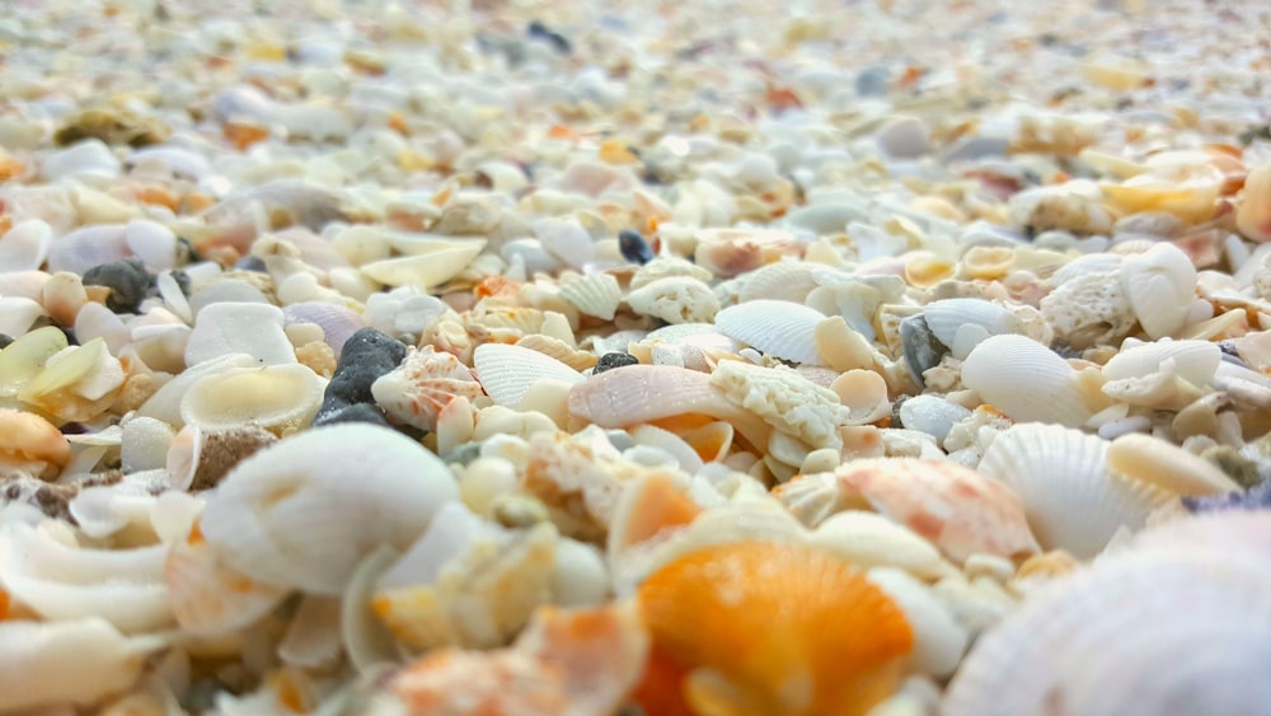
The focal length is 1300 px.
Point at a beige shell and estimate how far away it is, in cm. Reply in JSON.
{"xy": [1068, 487], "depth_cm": 14.9}
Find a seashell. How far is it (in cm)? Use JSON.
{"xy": [323, 505], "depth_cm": 13.1}
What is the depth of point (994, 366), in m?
0.181
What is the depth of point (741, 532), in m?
0.132
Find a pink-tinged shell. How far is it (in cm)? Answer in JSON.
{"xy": [943, 504], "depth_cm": 14.4}
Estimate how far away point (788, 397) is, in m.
0.172
